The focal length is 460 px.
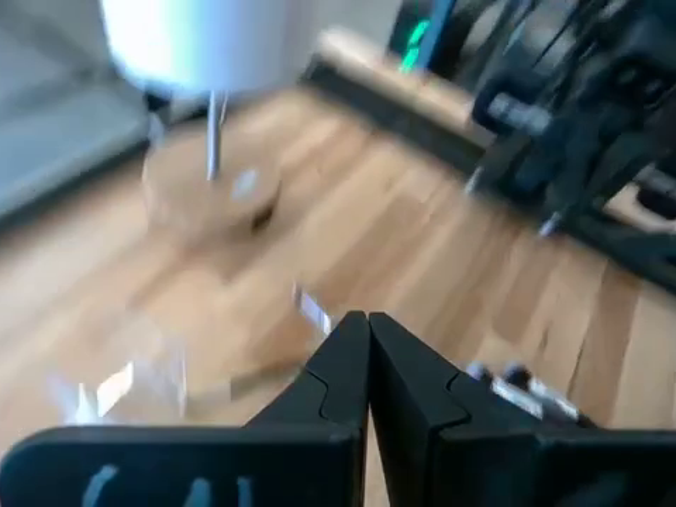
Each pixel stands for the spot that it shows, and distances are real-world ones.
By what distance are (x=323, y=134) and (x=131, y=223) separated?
10.43 inches

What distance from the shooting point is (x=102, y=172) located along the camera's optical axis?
473mm

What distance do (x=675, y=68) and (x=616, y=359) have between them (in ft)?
0.95

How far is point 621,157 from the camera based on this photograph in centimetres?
36.0

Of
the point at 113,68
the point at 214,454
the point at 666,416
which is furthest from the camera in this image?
the point at 113,68

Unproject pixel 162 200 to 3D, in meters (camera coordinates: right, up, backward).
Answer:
(-0.167, 0.050, -0.432)

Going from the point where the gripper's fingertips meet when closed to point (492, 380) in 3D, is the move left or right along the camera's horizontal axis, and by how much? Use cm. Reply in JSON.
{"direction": "right", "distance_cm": 13.4}

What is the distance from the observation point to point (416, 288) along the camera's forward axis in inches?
18.56

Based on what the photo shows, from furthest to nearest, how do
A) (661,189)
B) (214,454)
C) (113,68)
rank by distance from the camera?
1. (113,68)
2. (661,189)
3. (214,454)

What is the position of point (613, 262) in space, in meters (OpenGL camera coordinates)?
(0.340, -0.011, -0.565)

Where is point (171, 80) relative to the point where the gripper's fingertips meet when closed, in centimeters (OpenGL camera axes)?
(-12.6, 14.2, -21.0)

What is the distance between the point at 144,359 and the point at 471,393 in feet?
1.16

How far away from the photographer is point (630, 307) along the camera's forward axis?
0.52m

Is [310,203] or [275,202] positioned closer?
[275,202]

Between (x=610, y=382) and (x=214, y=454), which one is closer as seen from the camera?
(x=214, y=454)

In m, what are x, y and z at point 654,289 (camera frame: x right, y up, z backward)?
(0.382, -0.043, -0.551)

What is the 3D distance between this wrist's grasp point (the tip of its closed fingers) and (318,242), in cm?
37.3

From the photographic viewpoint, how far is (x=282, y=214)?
492 millimetres

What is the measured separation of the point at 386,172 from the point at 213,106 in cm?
25.5

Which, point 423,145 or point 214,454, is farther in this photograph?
point 423,145

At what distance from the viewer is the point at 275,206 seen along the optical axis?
47.7 centimetres

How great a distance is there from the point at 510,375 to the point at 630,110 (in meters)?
0.25

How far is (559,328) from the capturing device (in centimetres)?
48.1

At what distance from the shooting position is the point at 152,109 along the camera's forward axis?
526mm

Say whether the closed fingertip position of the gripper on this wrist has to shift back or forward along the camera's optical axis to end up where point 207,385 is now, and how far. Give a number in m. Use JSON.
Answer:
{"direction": "forward", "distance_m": 0.257}

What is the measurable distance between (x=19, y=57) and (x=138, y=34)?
2.11 metres

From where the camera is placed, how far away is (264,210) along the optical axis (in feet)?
1.51
